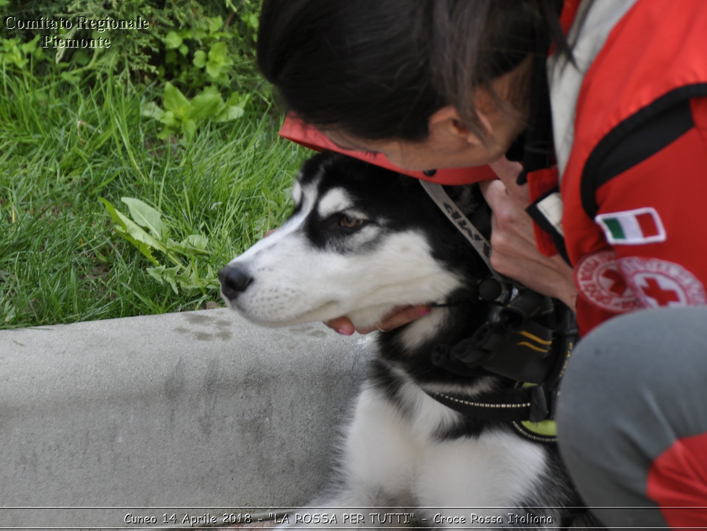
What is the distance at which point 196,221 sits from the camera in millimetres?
2904

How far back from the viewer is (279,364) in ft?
7.45

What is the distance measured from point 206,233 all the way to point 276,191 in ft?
1.14

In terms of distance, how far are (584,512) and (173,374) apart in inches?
44.1

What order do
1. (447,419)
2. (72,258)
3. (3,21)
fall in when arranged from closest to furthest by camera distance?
(447,419), (72,258), (3,21)

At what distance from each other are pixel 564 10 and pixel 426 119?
270 millimetres

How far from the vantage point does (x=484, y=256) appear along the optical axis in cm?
173

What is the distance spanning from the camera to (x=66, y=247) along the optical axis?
256 centimetres

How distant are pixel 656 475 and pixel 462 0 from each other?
0.73 m

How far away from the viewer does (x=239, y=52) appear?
3.75 m

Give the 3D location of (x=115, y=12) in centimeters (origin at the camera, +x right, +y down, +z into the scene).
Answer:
(-100, -105, 329)

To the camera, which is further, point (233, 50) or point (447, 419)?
point (233, 50)

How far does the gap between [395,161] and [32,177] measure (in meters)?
1.80

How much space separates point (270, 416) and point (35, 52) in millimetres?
2041

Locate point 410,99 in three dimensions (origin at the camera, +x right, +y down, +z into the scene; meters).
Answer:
(0.09, -0.26, 1.27)

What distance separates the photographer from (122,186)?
2.97 meters

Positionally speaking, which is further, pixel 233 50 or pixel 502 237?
pixel 233 50

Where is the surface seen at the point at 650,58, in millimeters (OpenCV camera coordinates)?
(405, -282, 1087)

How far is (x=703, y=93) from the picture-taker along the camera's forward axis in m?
1.04

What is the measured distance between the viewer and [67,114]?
313cm

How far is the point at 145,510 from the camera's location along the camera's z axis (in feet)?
6.92

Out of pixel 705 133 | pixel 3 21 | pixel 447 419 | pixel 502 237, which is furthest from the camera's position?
pixel 3 21

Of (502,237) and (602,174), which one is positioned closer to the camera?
(602,174)
